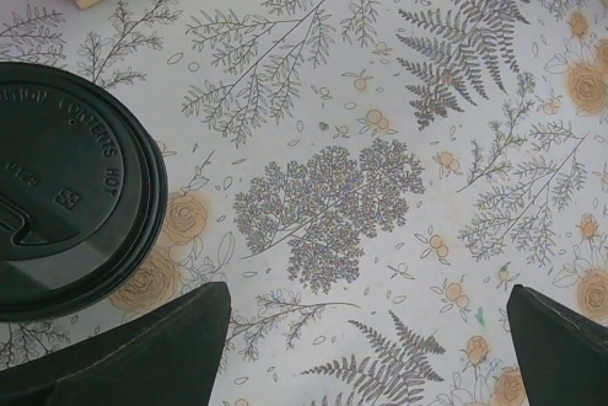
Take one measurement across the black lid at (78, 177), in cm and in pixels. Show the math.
Physical size ≈ 8.1 cm
Opposite edges: (78, 78), (78, 308)
Size in pixels = 308 - 78 = 230 px
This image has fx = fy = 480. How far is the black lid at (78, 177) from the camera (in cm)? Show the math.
Depth = focal length · physical size / size in pixels = 480 · 8.1 / 230 = 16.9 cm
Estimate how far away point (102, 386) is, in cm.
8.1
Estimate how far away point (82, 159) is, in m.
0.163
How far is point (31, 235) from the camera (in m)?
0.158
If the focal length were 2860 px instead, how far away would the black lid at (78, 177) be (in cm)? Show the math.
Depth = focal length · physical size / size in pixels = 2860 · 8.1 / 230 = 100.7 cm
